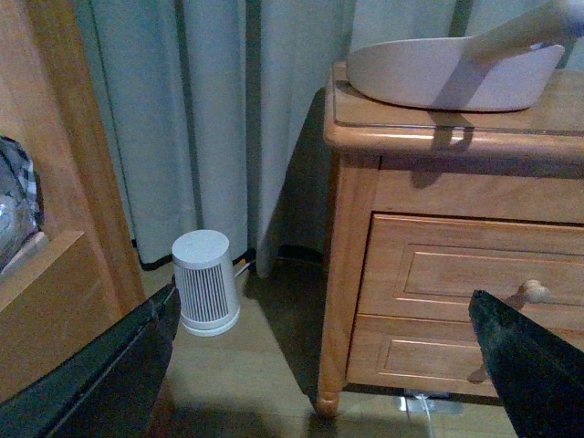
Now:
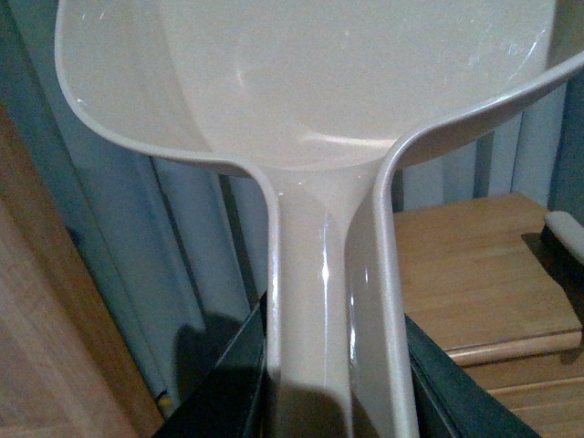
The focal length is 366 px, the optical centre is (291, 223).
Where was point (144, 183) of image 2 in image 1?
[166, 44]
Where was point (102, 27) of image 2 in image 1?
out of view
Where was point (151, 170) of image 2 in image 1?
[176, 29]
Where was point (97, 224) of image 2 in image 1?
[106, 74]
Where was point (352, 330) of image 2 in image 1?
moved
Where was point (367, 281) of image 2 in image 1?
moved
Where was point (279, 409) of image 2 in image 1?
moved
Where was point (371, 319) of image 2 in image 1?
moved
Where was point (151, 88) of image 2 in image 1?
out of view
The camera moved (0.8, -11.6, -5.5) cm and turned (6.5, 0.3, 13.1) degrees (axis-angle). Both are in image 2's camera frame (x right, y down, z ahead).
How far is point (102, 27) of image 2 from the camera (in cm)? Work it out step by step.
In image 1: out of view, so can't triangulate
Depth ≈ 17.2 cm
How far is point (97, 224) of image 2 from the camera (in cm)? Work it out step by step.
In image 1: (106, 74)
Lens distortion: small
Corrected for the turn = (106, 74) rotated by (-6.5, -0.3, -13.1) degrees = (86, 164)
Shift in y = 164 − 224 = -60 px
Pixels from centre = 164 − 223 = -59 px
Depth = (focal length × move down − pixels from centre × move ahead) ÷ shift = (366 × (-11.6) − (-59) × (-5.5)) ÷ (-60) = (-4245.6 − 324.5) ÷ (-60) = -4570.1 ÷ (-60) = 76.2 cm
